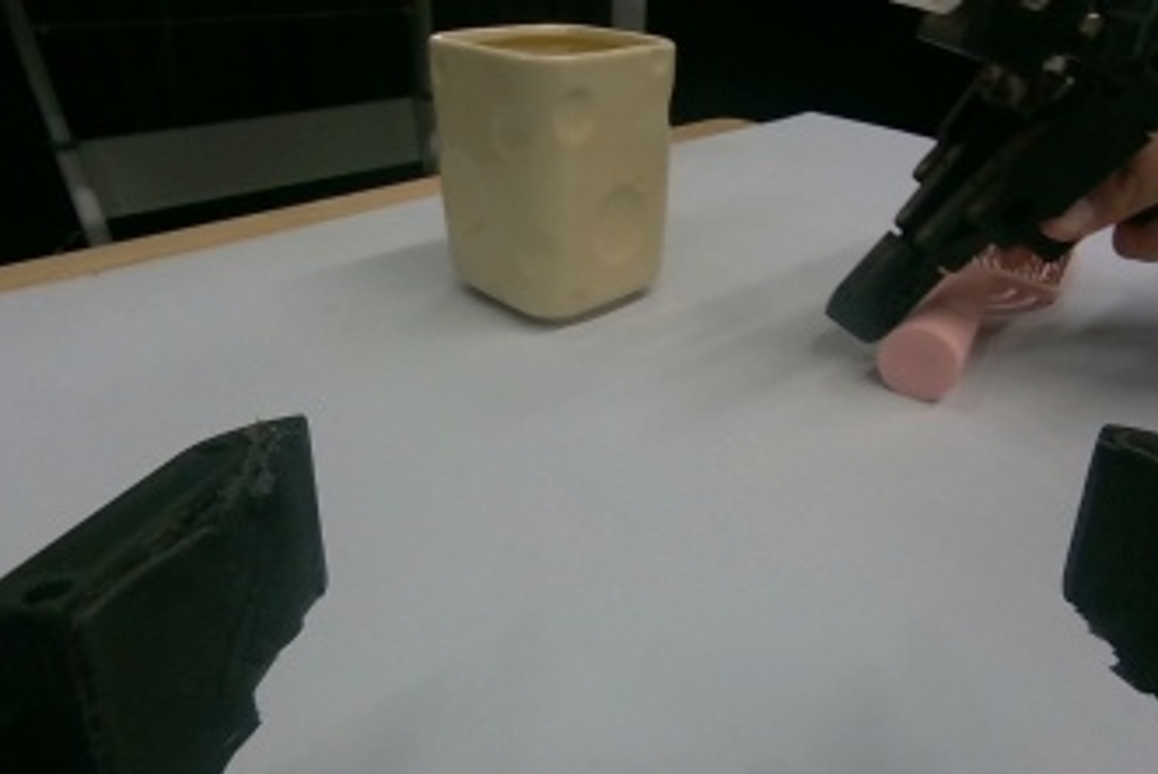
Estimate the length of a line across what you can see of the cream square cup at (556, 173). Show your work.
Actual size ≈ 9.7 cm
Edge pixels: (442, 173), (666, 173)
Apparent size = 666 - 442 = 224 px
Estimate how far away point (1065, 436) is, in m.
0.278
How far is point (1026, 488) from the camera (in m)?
0.252
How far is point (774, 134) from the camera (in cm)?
63.9
